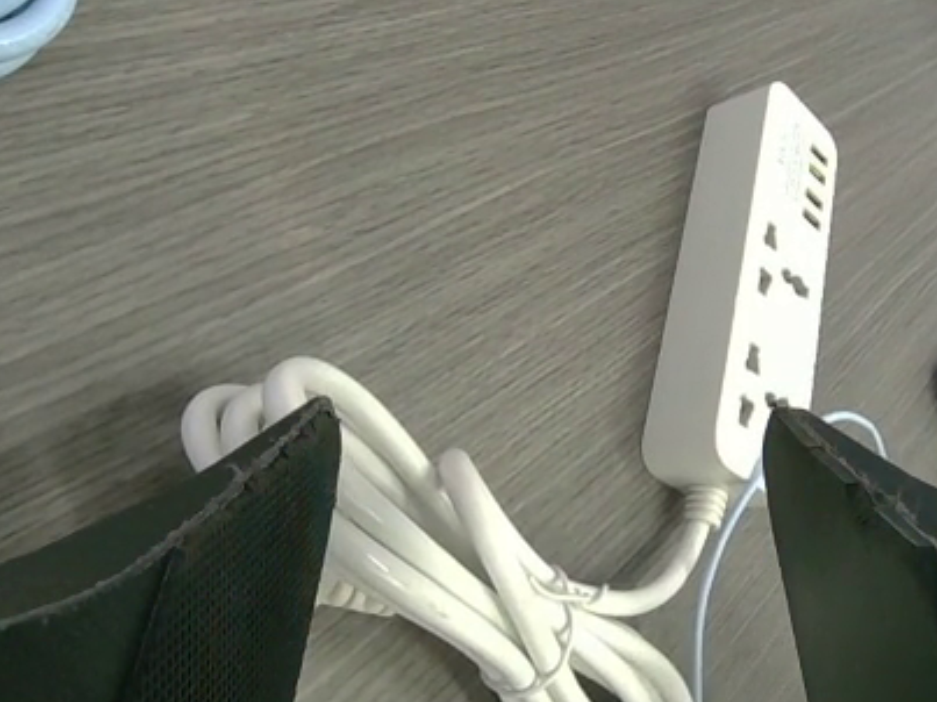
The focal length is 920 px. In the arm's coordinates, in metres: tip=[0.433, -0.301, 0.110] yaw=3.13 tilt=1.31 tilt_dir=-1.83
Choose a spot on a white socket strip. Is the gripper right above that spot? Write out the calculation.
White socket strip: at (763, 273)
Going straight down, the gripper lands at: (365, 467)
Gap right in the image ≈ 0.155 m
Gap up in the image ≈ 0.086 m
Image right, in the arm's axes = (cos(yaw), sin(yaw)) = (cos(3.13), sin(3.13)) = (-1.000, 0.012)
Image up, in the arm's axes = (-sin(yaw), cos(yaw)) = (-0.012, -1.000)
Move = gap right × image right + gap up × image up = 0.155 × (-1.000, 0.012) + 0.086 × (-0.012, -1.000) = (-0.156, -0.084) m
New position = tip + move = (0.433, -0.301) + (-0.156, -0.084) = (0.277, -0.385) m
Length of the move = √((-0.156)² + (-0.084)²) = 0.177 m
Lined up (within 0.02 m)? 0.177 ≥ 0.02, so no
